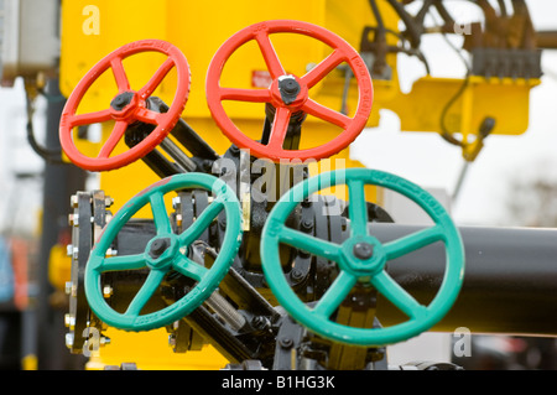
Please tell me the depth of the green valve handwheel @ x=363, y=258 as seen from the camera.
Around 88.7 inches
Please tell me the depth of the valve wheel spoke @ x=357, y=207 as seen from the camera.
Around 91.1 inches
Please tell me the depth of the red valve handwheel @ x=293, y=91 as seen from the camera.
Around 99.9 inches
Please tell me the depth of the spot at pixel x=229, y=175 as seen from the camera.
Around 103.3 inches
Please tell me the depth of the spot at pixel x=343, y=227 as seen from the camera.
Around 103.8 inches
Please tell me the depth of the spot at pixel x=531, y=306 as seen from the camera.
Around 105.2 inches
